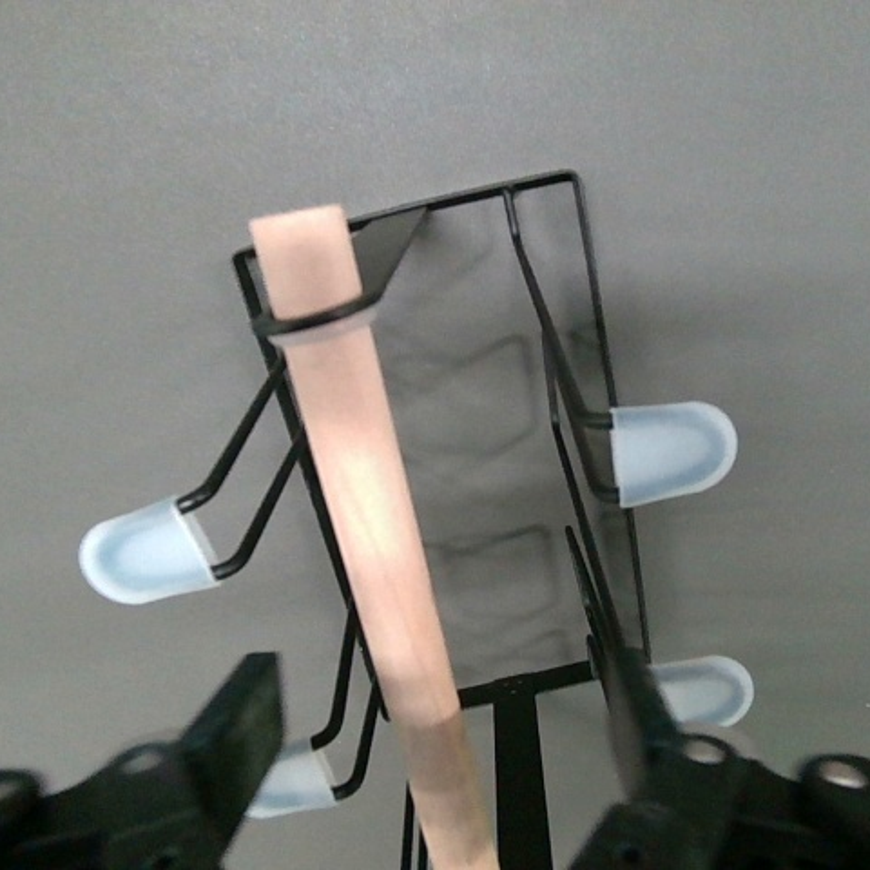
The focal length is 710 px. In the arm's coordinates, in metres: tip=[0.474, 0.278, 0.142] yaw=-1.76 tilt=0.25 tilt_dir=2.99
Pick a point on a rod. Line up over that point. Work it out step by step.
Rod: pixel (367, 526)
Going straight down, the gripper lands at: (447, 708)
Gap right in the picture ≈ -0.008 m
Gap up in the picture ≈ 0.064 m
Picture right, in the arm's axes = (cos(yaw), sin(yaw)) = (cos(-1.76), sin(-1.76)) = (-0.188, -0.982)
Picture up, in the arm's axes = (-sin(yaw), cos(yaw)) = (0.982, -0.188)
Move = gap right × picture right + gap up × picture up = -0.008 × (-0.188, -0.982) + 0.064 × (0.982, -0.188) = (0.064, -0.004) m
Target = tip + move = (0.474, 0.278) + (0.064, -0.004) = (0.538, 0.274) m
Distance to move = √(0.064² + (-0.004)²) = 0.064 m
Lined up already (within 0.02 m)? 0.064 ≥ 0.02, so no
